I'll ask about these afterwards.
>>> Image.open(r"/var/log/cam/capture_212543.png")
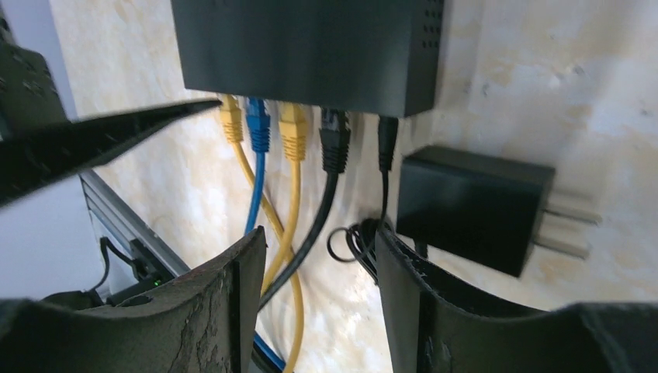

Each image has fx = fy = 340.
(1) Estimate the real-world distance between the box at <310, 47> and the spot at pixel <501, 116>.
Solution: Approximately 8.0 cm.
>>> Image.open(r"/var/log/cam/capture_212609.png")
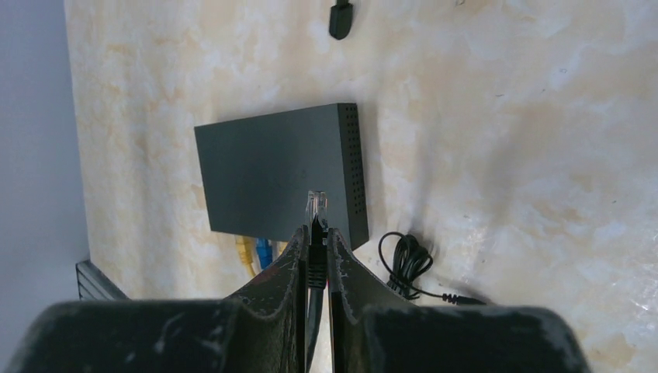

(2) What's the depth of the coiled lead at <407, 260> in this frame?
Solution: Approximately 21.8 cm.
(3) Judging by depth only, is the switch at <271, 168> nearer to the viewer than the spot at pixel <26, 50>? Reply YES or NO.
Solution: YES.
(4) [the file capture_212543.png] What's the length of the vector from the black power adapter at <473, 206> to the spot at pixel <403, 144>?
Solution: Approximately 4.9 cm.
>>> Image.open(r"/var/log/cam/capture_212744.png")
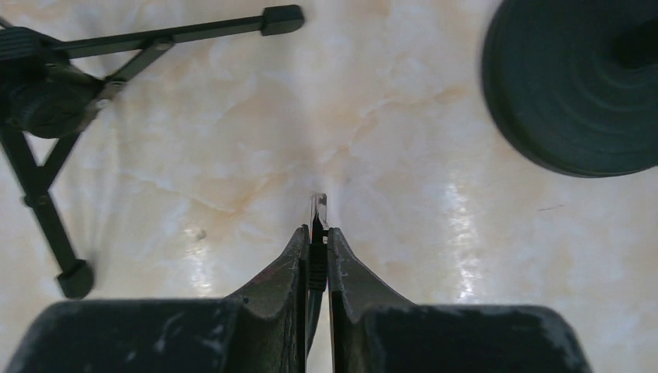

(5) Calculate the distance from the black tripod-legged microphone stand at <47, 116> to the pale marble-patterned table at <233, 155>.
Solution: Approximately 7.9 cm.
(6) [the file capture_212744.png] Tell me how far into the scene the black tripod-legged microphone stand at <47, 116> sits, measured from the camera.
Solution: Approximately 12.2 cm.
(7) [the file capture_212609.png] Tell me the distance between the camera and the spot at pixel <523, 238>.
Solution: Approximately 18.9 cm.
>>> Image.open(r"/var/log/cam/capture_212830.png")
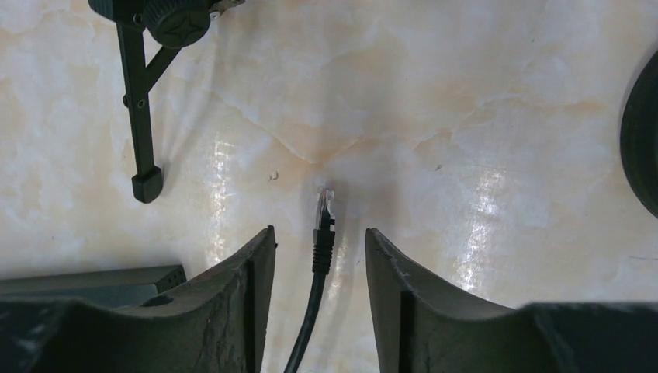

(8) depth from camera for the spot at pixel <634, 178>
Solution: Approximately 14.9 cm.
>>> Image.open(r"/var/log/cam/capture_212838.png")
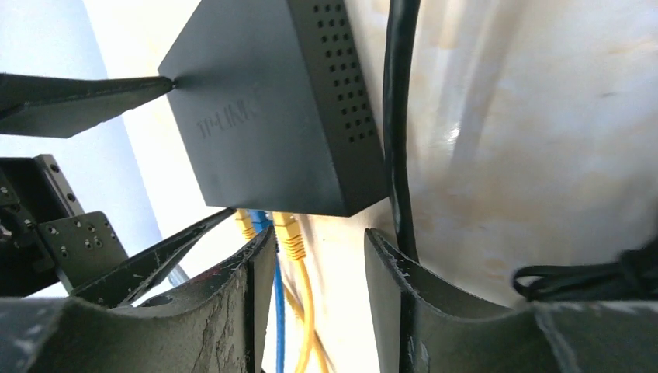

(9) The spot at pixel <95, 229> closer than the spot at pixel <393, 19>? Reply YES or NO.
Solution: NO.
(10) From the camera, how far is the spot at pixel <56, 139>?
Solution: Approximately 51.9 cm.
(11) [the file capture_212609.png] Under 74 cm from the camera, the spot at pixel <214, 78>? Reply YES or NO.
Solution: YES.
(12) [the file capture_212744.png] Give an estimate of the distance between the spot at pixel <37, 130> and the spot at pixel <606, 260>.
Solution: Approximately 26.1 cm.
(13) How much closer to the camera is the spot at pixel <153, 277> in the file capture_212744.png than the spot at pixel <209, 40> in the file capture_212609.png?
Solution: 11.7 cm.
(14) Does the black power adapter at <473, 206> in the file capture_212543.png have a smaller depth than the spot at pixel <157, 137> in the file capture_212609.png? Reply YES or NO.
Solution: YES.
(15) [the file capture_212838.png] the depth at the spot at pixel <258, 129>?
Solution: Approximately 14.6 cm.
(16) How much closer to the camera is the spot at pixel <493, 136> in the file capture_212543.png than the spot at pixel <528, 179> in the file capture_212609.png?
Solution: 5.5 cm.
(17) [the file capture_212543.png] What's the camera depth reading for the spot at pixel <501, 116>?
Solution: Approximately 12.3 cm.
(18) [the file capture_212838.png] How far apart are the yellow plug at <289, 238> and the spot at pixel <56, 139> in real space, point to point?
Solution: Approximately 53.9 cm.
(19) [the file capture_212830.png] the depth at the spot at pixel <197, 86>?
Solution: Approximately 18.2 cm.
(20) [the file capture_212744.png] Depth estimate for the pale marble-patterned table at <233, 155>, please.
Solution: Approximately 18.1 cm.
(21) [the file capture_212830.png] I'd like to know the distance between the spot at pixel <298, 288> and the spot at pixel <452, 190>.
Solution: Approximately 10.2 cm.
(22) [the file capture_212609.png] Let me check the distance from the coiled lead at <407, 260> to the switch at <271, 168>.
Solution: Approximately 12.0 cm.
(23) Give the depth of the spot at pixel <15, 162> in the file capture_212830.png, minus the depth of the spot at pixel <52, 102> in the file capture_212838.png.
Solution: 5.3 cm.
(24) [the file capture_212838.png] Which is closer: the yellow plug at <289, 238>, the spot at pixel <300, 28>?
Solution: The spot at pixel <300, 28>.
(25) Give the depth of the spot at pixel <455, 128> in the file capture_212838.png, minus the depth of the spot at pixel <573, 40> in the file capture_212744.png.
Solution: -4.4 cm.
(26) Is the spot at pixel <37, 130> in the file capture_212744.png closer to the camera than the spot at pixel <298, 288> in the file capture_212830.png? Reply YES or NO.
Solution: YES.
